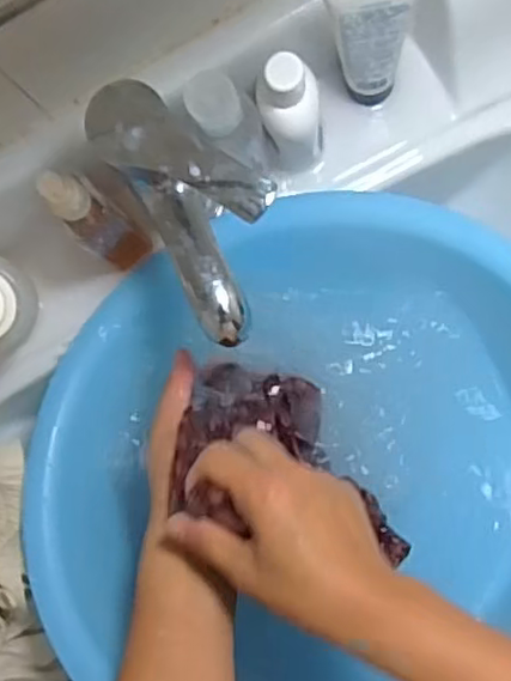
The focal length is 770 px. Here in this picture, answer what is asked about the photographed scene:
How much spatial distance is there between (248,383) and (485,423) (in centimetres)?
16.8

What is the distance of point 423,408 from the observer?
54.2 cm

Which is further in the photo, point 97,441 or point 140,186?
point 97,441

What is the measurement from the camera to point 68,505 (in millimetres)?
513

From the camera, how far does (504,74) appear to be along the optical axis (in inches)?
20.84

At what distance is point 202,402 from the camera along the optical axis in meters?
0.502

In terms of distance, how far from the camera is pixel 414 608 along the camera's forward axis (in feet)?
1.137

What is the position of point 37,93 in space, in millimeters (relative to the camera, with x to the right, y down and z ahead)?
(-130, -145, 480)

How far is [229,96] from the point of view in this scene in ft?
1.477

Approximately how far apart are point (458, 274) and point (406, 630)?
27.4 cm

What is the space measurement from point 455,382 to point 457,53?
0.710ft

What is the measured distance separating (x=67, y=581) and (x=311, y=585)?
202mm

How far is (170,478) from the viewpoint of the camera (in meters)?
0.462

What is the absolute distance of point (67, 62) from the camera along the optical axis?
478mm

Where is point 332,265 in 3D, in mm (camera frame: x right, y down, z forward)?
(55, -51, 553)

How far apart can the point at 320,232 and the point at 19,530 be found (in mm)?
289

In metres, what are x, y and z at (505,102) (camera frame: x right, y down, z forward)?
(0.170, -0.159, 0.536)

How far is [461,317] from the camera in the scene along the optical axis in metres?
0.537

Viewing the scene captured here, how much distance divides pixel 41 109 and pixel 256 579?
1.025 feet
